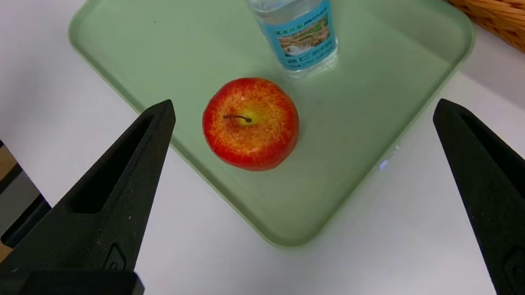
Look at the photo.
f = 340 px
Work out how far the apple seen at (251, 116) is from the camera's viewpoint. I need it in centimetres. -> Looks like 26.6 centimetres.
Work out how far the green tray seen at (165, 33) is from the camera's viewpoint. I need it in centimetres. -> Looks like 38.1 centimetres.
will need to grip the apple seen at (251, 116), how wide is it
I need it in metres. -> Looks like 0.075 metres.
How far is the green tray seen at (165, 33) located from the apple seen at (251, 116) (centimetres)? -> Just about 18.4 centimetres.
